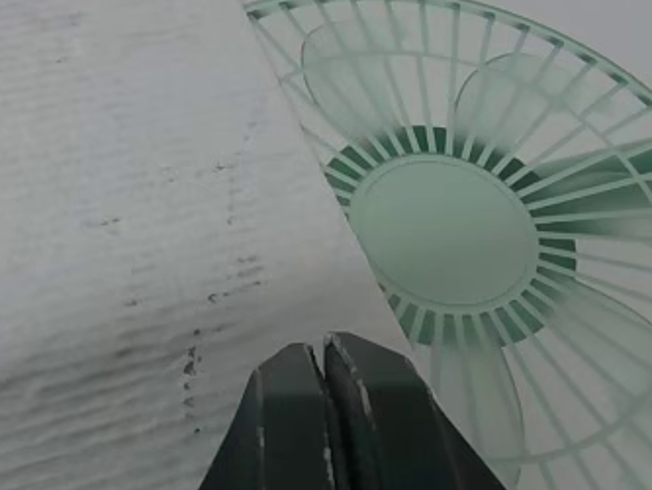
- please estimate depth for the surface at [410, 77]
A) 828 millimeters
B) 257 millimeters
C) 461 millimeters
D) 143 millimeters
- D
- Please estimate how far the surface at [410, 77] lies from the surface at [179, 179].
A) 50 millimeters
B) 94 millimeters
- A
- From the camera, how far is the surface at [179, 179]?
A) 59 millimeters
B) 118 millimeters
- B
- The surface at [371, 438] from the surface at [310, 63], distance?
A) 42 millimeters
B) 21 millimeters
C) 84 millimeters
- C
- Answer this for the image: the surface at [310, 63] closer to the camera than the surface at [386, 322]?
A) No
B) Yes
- A
